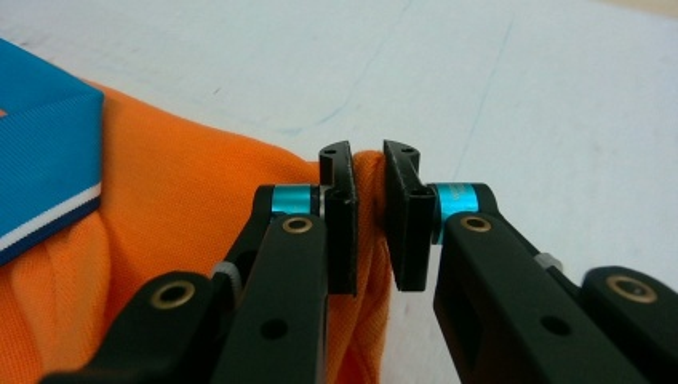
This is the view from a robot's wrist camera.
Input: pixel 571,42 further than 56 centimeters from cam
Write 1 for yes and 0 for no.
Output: 0
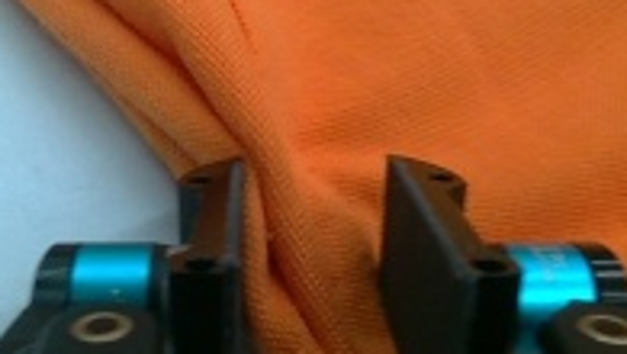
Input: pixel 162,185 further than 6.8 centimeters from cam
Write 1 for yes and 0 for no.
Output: 1
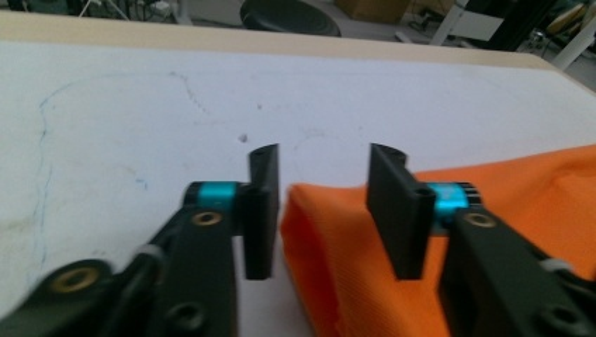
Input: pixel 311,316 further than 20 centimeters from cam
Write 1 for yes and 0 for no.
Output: 0
